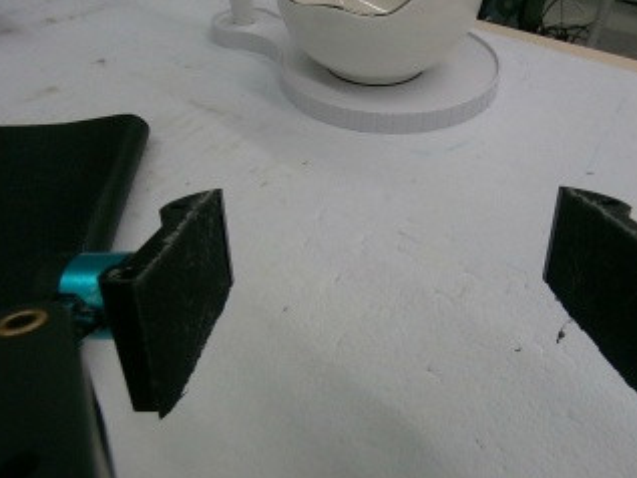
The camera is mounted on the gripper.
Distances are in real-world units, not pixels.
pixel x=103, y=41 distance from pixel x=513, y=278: 16 inches.
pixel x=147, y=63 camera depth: 15 inches.
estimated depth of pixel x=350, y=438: 6 inches.
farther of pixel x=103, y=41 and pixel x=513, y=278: Pixel x=103, y=41.
